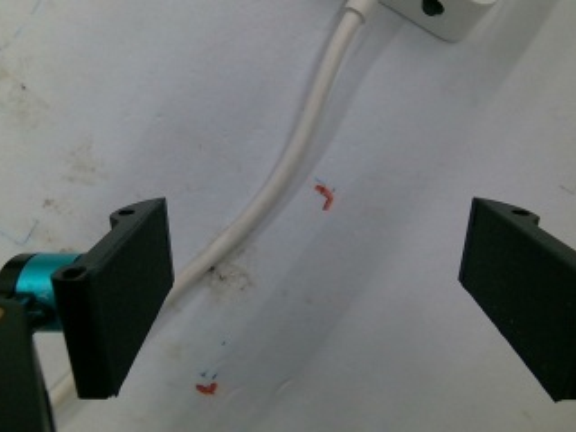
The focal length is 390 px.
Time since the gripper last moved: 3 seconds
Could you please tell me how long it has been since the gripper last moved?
3 seconds
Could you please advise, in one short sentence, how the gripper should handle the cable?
Grip it gently and avoid bending it sharply or pulling hard where it joins the plug or box.
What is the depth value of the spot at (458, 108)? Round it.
Approx. 16 centimetres
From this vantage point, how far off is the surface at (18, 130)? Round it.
Approx. 17 centimetres
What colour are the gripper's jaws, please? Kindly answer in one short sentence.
The gripper's jaws are black.
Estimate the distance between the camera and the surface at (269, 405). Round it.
Approx. 16 centimetres
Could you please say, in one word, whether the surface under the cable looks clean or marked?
Marked
